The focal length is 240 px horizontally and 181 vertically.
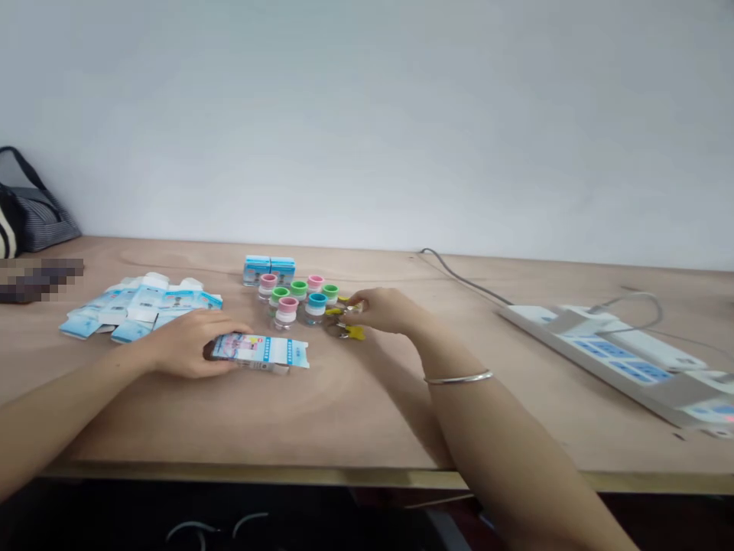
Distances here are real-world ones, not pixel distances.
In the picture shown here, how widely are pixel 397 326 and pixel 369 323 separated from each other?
41 millimetres

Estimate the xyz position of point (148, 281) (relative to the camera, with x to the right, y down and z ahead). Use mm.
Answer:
(-332, 16, 295)

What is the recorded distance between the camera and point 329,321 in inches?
16.06

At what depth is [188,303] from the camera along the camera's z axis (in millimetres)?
301

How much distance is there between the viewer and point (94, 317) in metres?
0.218

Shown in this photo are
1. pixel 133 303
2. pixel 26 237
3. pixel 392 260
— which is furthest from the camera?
pixel 392 260

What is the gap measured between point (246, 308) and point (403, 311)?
0.773ft

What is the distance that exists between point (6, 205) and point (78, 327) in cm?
41.7

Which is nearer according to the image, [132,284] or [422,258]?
[132,284]

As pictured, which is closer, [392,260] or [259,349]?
[259,349]

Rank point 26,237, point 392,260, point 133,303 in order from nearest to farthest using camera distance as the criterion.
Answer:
point 133,303, point 26,237, point 392,260

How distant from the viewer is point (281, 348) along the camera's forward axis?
0.282m

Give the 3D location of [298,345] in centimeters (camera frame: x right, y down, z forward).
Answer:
(-7.8, 11.3, 29.8)

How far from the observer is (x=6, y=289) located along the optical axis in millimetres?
190

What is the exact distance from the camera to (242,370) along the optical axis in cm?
27.0

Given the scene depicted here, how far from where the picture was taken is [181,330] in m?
0.210

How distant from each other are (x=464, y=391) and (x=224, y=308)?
1.046ft

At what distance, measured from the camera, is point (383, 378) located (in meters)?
0.346

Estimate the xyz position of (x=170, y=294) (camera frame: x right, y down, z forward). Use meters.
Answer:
(-0.295, 0.042, 0.308)

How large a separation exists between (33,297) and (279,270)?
16.61 inches

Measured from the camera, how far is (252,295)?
0.420 meters

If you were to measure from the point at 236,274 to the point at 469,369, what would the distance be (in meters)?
0.400
